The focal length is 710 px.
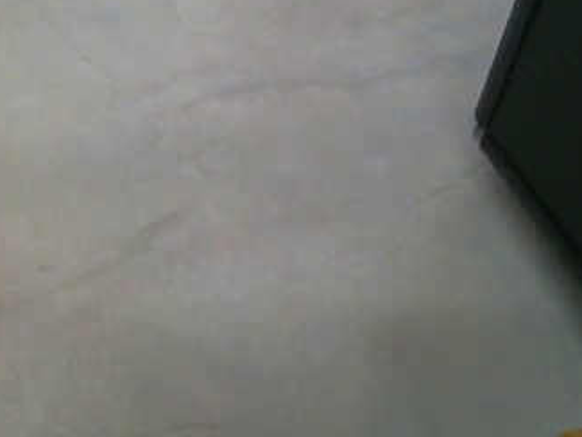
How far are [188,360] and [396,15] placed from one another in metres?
0.171

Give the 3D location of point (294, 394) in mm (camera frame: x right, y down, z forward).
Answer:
(1, 47, 188)

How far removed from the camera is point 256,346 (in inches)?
7.72

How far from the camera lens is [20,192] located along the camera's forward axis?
223 mm

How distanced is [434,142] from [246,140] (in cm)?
6.4

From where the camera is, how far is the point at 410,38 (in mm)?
283

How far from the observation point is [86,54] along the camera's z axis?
0.267m

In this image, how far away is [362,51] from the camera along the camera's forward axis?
0.277 metres

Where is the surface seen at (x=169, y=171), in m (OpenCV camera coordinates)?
(-0.041, -0.016, 0.233)

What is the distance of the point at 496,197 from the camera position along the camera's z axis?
23.5cm

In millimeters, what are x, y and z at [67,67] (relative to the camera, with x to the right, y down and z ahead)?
(-86, -59, 262)

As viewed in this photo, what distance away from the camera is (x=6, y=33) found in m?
0.273

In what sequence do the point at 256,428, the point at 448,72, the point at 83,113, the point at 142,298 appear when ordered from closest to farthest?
the point at 256,428 < the point at 142,298 < the point at 83,113 < the point at 448,72

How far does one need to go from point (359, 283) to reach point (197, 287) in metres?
0.047

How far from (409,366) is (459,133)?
92mm

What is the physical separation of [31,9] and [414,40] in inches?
6.18

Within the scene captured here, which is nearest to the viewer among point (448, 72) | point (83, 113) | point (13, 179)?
point (13, 179)

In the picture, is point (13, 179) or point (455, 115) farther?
point (455, 115)

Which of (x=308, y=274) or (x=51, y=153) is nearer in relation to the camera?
(x=308, y=274)

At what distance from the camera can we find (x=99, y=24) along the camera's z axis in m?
0.279

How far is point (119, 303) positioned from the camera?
20.1 centimetres
